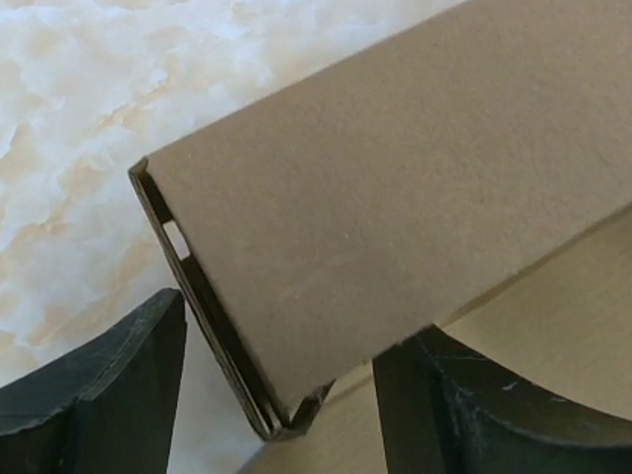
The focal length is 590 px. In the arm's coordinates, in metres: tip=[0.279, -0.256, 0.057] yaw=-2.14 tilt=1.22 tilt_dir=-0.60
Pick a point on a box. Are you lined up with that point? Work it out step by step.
Box: at (379, 202)
Where the gripper would land, going straight down: (275, 302)
Offset right in the picture ≈ 0.015 m
Offset up in the picture ≈ 0.006 m
Picture right, in the arm's axes = (cos(yaw), sin(yaw)) = (cos(-2.14), sin(-2.14)) = (-0.539, -0.842)
Picture up, in the arm's axes = (-sin(yaw), cos(yaw)) = (0.842, -0.539)
Move = offset right × picture right + offset up × picture up = 0.015 × (-0.539, -0.842) + 0.006 × (0.842, -0.539) = (-0.003, -0.016) m
Goal = tip + move = (0.279, -0.256) + (-0.003, -0.016) = (0.276, -0.272) m
Distance to move = √((-0.003)² + (-0.016)²) = 0.016 m
Lined up (within 0.02 m)? 0.016 < 0.02, so yes
